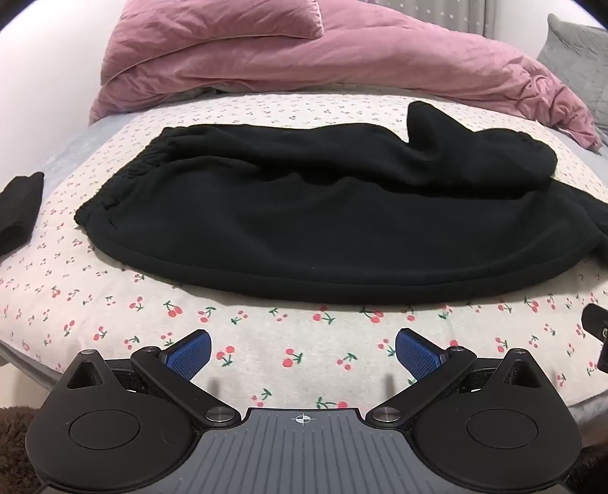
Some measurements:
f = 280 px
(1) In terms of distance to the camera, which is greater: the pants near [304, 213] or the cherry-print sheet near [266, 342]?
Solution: the pants
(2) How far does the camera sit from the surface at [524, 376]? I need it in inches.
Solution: 2.7 in
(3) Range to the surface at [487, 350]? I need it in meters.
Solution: 0.166 m
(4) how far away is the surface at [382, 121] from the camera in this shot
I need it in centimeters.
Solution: 46.4 cm
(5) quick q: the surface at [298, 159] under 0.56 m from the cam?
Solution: yep
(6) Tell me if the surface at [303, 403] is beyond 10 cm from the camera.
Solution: yep
